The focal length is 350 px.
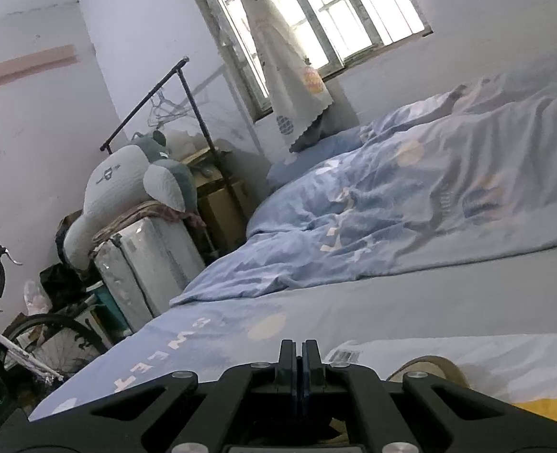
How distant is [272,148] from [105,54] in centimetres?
164.5

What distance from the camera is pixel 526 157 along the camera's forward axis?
1.986ft

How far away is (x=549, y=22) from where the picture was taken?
2.586 ft

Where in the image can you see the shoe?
(433, 368)

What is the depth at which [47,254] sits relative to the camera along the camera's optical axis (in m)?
1.842

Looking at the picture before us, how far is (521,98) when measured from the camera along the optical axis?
76.0 centimetres

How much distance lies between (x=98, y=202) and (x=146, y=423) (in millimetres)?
1655

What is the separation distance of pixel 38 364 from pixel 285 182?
1343 mm

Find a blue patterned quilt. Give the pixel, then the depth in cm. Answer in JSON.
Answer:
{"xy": [462, 207], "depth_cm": 68.2}

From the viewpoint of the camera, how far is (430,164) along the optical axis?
0.784 meters

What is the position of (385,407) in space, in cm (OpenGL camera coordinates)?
(2.3, -3.9, -6.7)

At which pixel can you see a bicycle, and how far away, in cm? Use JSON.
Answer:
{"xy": [17, 351], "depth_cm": 114.6}

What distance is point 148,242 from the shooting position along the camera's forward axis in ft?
4.496

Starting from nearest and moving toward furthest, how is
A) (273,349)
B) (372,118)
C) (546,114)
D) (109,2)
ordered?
(273,349) → (546,114) → (372,118) → (109,2)

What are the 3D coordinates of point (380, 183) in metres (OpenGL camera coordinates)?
(0.261, 0.113, -0.893)

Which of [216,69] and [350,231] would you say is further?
[216,69]

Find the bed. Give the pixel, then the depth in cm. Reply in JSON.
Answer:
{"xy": [438, 303], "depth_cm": 45.3}

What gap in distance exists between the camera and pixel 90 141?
219.6 cm

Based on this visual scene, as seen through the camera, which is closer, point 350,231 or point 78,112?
point 350,231

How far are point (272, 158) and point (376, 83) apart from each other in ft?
2.106

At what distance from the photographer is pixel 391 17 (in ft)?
4.119

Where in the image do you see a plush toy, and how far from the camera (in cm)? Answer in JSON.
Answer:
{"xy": [127, 188], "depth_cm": 147.0}

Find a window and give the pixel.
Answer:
(318, 1)
